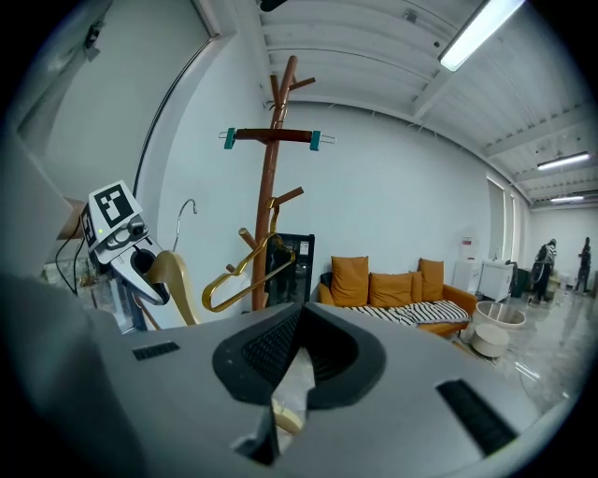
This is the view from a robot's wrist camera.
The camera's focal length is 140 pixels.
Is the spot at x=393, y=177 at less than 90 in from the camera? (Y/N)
Y
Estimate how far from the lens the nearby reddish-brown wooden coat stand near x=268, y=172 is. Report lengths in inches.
13.0 in
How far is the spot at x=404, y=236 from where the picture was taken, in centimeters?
145.3 cm
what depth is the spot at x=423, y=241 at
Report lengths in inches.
56.9 in
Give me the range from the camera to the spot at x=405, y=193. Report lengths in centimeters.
145.1 cm
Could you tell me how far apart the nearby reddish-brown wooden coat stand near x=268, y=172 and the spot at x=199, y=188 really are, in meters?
0.646 m
